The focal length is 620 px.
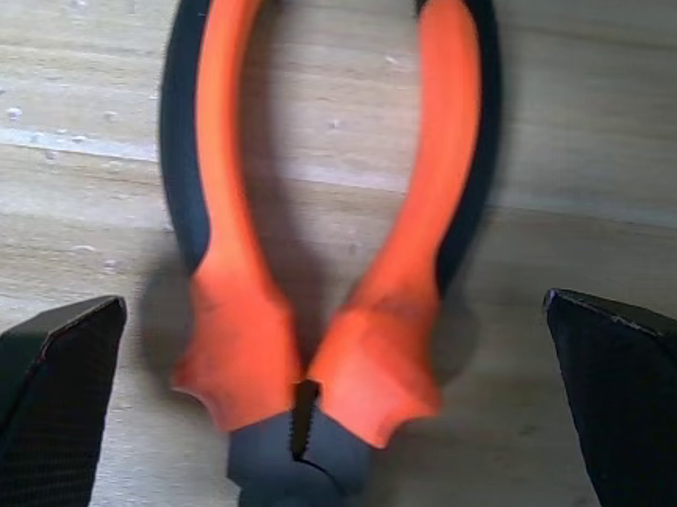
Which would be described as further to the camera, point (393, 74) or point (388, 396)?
point (393, 74)

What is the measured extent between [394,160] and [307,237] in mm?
24

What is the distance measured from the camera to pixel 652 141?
13.1cm

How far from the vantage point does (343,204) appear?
0.121 meters

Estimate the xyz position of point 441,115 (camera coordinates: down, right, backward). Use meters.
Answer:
(-0.025, 0.018, -0.113)

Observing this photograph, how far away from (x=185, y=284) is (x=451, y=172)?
0.172ft

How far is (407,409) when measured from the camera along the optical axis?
0.098 meters

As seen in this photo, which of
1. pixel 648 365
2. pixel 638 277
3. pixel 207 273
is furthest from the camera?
pixel 638 277

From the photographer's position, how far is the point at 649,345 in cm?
7.8

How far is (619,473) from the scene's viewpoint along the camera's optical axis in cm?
8.2

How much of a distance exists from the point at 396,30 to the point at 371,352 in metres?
0.070

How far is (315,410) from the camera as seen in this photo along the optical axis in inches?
3.85

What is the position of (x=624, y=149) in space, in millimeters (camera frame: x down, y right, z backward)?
(-21, 58, -130)

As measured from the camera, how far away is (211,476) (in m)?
0.107

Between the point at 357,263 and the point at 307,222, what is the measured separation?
1.2 cm

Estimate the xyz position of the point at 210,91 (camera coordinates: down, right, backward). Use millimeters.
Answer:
(-28, -22, -106)

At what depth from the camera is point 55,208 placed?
114mm

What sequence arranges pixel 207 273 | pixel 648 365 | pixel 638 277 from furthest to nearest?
1. pixel 638 277
2. pixel 207 273
3. pixel 648 365

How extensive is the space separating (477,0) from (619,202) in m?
0.049

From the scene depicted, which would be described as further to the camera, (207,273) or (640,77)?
(640,77)

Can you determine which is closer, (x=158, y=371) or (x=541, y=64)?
(x=158, y=371)

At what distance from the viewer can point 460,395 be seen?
0.375 ft

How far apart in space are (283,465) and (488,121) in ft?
0.234
